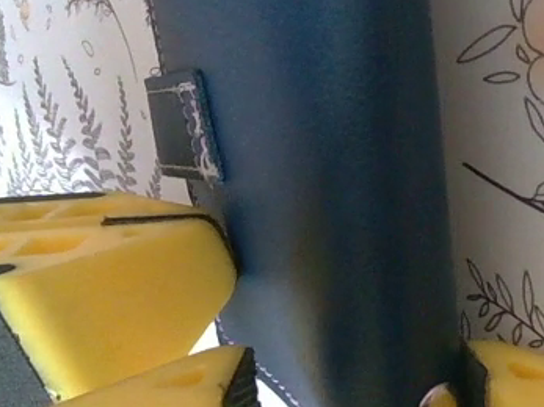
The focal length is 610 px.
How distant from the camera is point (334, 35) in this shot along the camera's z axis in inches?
2.92

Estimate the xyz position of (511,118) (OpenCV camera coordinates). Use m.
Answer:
(0.034, -0.012, 0.082)

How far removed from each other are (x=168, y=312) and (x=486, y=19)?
69 millimetres

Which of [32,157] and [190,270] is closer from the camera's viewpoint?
[190,270]

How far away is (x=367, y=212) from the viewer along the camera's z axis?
7.9 cm

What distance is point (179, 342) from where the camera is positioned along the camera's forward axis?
0.108 meters

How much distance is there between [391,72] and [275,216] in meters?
0.033

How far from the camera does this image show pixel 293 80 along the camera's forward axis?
0.083 metres

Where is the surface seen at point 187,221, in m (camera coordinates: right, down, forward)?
(-0.015, 0.003, 0.115)

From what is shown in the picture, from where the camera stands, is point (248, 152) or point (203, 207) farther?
point (203, 207)

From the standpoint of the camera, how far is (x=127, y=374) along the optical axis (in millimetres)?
101

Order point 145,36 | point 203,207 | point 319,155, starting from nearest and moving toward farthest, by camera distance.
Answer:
point 319,155
point 203,207
point 145,36

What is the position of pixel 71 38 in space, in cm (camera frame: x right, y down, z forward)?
(-6.6, -5.4, 20.5)

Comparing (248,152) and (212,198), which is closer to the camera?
(248,152)

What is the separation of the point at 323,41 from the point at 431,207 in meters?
0.026

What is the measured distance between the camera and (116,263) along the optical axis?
100mm

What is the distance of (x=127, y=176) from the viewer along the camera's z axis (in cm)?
18.8

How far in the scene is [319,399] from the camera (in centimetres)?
9.8

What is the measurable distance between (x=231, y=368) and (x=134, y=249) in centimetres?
2.7

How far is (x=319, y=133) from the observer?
0.266 ft

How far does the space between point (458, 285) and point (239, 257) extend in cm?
4.2

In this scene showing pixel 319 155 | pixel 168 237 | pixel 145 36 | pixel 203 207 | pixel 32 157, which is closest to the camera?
pixel 319 155
